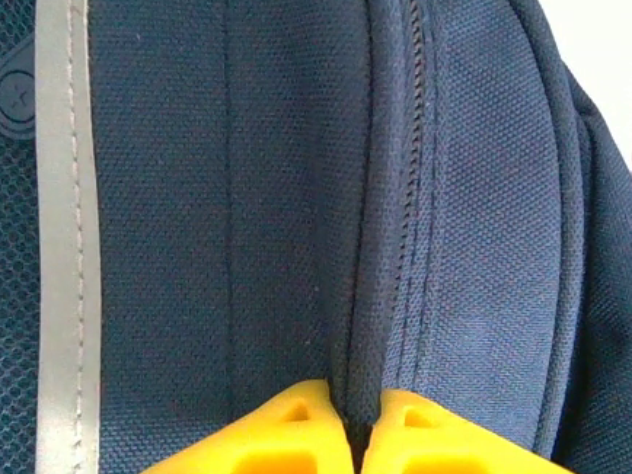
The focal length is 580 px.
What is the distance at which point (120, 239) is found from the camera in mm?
105

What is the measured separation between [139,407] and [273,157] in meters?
0.05

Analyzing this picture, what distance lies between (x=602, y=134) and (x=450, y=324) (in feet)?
0.19

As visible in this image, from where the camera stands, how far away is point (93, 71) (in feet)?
0.34

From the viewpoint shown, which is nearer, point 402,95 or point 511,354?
point 402,95

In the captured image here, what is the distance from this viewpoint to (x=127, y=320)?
4.13 inches

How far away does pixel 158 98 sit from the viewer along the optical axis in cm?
10.5

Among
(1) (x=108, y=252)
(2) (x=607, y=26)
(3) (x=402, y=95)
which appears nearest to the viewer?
(3) (x=402, y=95)

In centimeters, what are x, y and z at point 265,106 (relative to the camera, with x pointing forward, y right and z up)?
(10.2, -0.9, 2.3)

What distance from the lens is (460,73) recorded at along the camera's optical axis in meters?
0.10

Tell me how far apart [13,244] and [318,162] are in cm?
5.9

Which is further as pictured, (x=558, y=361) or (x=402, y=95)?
(x=558, y=361)

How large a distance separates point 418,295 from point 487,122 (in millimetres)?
35

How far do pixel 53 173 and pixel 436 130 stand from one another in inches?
2.65

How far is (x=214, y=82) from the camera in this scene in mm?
105

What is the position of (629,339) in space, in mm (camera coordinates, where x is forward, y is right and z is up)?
(116, 65, -21)

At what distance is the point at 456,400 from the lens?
10.5 cm

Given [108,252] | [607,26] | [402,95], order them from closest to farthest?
[402,95]
[108,252]
[607,26]

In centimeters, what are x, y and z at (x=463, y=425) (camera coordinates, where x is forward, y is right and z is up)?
(7.8, 2.0, -2.6)

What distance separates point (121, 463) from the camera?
0.339 ft

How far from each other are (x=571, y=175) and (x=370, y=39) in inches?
2.09

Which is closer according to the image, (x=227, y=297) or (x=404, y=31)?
(x=404, y=31)

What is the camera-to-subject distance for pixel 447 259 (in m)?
0.10
